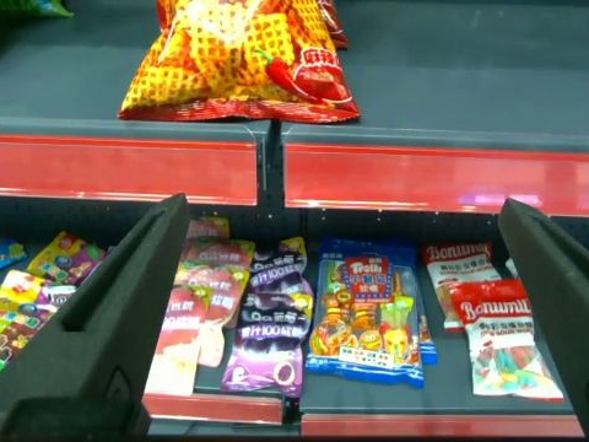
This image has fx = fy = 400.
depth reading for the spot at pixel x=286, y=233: 71 cm
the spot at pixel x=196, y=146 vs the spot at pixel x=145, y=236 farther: the spot at pixel x=196, y=146
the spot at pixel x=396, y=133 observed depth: 24 cm
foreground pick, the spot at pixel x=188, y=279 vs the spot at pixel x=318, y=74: the spot at pixel x=318, y=74
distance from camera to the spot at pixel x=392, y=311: 58 cm
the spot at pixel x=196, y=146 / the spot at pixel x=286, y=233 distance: 48 cm
